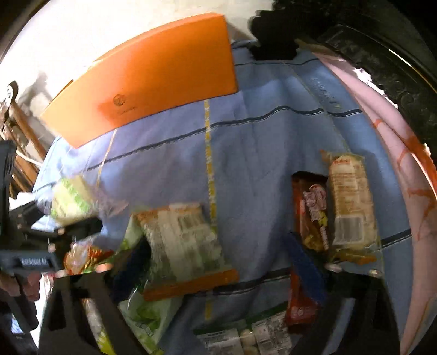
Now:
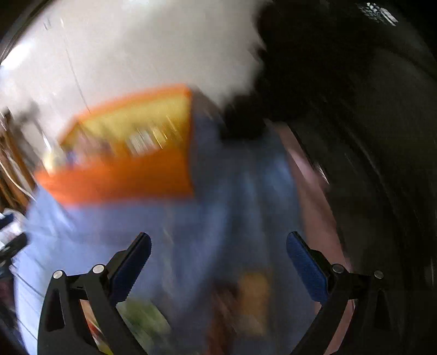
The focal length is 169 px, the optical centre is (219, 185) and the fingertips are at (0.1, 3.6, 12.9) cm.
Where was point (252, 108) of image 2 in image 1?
[281, 15]
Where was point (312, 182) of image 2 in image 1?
[359, 88]
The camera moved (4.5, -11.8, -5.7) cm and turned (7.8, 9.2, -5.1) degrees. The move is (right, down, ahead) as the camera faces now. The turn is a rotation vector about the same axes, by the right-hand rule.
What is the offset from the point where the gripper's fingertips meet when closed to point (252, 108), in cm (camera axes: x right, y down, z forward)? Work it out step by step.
Match in image 1: (281, 15)
Lens distortion: too large to triangulate
Estimated depth: about 30.2 cm
Right of the camera: about 6.3 cm
Down from the camera: about -15.2 cm
Offset = (right, down, depth) - fingertips = (6.3, -15.2, 30.2) - (0.1, 3.6, 12.9) = (6.2, -18.8, 17.3) cm
Between the fingers? no
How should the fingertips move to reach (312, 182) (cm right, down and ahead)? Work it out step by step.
Match in image 1: (359, 88)
Lens distortion: too large to triangulate
Estimated depth: about 29.7 cm
Right of the camera: about 18.2 cm
Down from the camera: about -0.5 cm
Offset = (right, down, depth) - fingertips = (18.2, -0.5, 29.7) - (0.1, 3.6, 12.9) = (18.1, -4.1, 16.8) cm
Between the fingers? no
